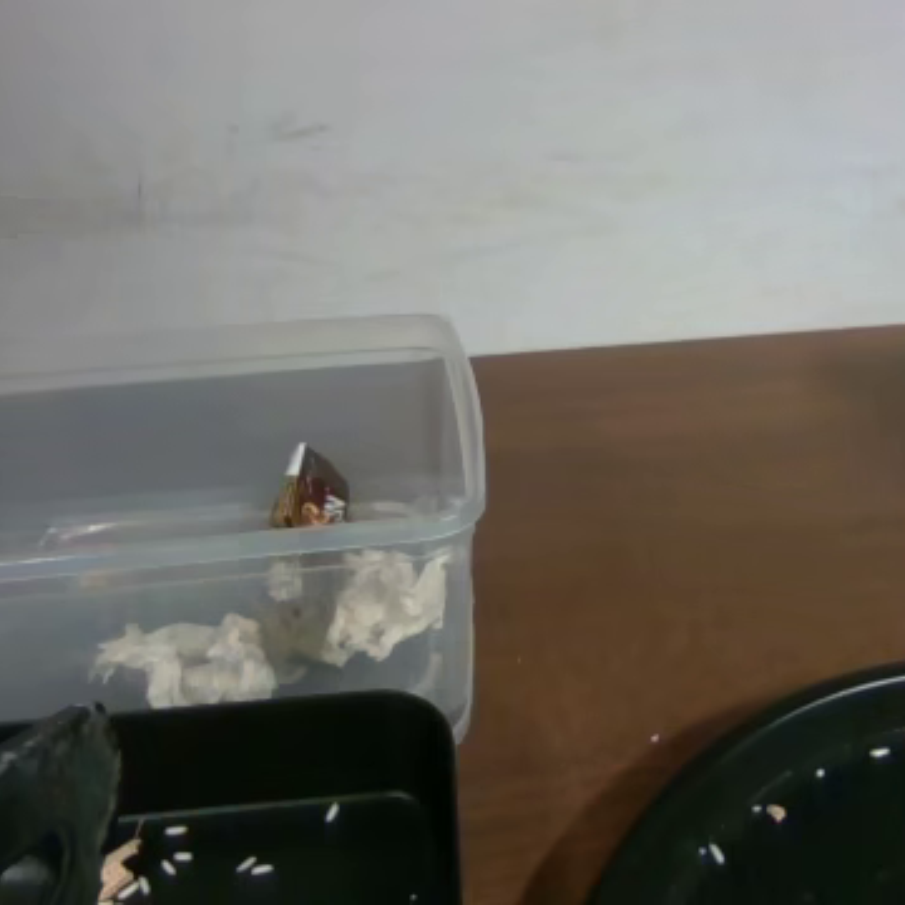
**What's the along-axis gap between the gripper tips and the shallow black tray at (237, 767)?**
About 13.3 cm.

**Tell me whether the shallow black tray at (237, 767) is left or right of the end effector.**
Left, as far as I can tell.

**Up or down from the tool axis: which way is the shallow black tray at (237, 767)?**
Shift down.

